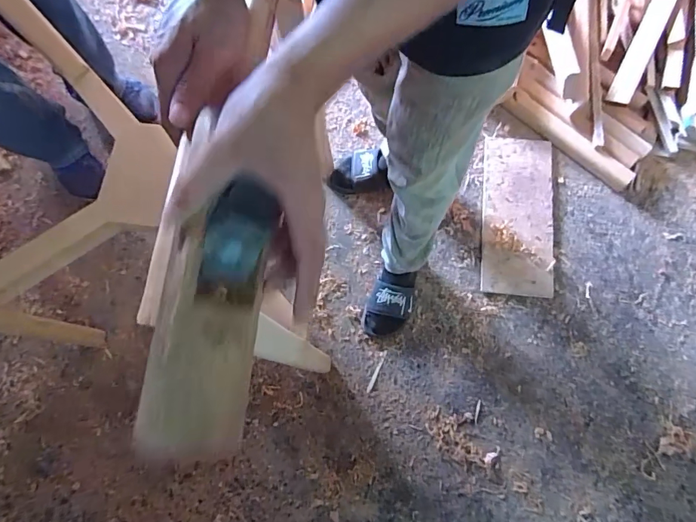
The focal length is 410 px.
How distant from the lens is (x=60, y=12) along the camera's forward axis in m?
0.79

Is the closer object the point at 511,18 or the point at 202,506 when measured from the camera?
the point at 511,18

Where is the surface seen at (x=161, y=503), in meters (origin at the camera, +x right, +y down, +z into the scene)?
(-0.396, 0.518, 0.878)

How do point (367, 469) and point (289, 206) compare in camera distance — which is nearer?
point (289, 206)

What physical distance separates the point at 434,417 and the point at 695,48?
112.2cm

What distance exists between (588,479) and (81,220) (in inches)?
44.22

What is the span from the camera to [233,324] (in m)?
0.26

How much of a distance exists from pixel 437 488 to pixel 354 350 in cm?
33.9

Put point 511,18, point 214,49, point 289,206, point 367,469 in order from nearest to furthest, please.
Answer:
point 289,206, point 214,49, point 511,18, point 367,469

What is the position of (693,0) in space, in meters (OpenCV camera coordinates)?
(0.879, -0.659, 1.038)

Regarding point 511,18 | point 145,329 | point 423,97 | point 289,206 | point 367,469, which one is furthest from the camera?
point 145,329

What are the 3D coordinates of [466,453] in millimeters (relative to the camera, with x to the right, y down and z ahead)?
(257, 415, 865)

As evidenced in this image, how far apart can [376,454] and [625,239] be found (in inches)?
30.83

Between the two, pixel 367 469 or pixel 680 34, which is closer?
pixel 367 469

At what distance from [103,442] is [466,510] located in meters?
0.80

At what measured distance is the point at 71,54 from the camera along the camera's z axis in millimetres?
763

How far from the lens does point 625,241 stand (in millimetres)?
984

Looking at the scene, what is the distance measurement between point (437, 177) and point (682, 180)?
2.743 feet

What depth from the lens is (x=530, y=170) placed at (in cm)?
102.9

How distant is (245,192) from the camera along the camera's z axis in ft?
0.82

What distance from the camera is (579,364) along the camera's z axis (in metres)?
0.92

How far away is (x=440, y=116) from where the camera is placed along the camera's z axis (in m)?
0.49

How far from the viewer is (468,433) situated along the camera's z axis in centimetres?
87.6
